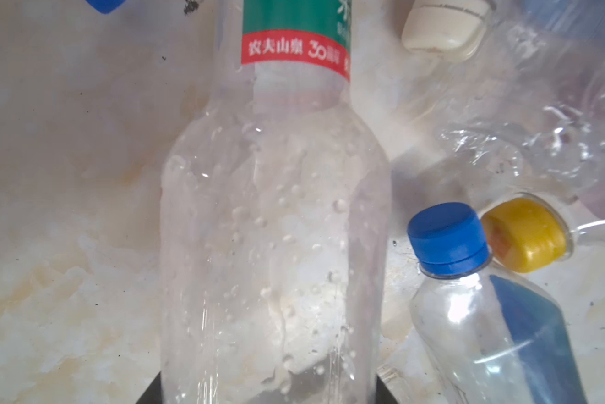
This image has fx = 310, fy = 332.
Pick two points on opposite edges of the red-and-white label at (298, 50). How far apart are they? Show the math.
Physical size ≈ 2.9 cm
Opposite edges: (242, 43), (349, 58)
Size in the image = sqrt((349 - 242)^2 + (58 - 43)^2) = 108 px
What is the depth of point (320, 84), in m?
0.076
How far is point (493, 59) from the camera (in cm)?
15.6
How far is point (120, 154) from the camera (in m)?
0.164
